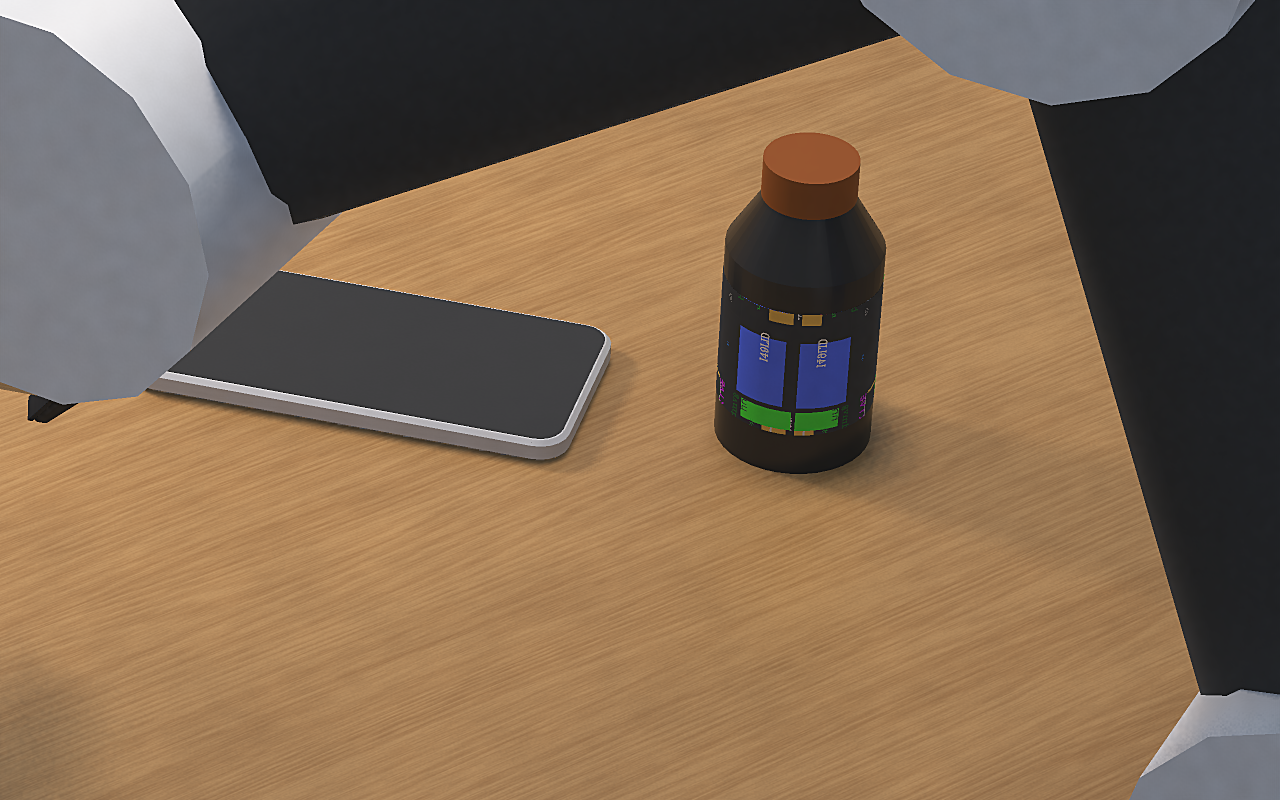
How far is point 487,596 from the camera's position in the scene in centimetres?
140.2

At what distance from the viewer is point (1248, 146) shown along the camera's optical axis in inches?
39.83

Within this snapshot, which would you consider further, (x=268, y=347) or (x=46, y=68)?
(x=268, y=347)

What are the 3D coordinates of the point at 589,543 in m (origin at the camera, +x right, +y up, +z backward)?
(-0.016, -0.044, -1.426)

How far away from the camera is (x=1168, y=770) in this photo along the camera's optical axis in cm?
108.0

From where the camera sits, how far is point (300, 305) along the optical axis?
1513 millimetres

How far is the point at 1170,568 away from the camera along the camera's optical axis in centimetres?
109.0

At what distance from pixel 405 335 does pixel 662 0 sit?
1.559 ft

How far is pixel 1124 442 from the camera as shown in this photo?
148.2 cm

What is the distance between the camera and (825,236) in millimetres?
1420

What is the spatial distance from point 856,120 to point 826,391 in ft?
0.71

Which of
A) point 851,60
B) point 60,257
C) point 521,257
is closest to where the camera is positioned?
point 60,257

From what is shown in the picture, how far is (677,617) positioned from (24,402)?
23.1 cm

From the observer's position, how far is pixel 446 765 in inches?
52.60

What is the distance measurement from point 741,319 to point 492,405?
8.9 cm

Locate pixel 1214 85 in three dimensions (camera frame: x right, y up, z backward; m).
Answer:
(0.125, 0.068, -1.005)

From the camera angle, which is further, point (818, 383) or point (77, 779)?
point (818, 383)
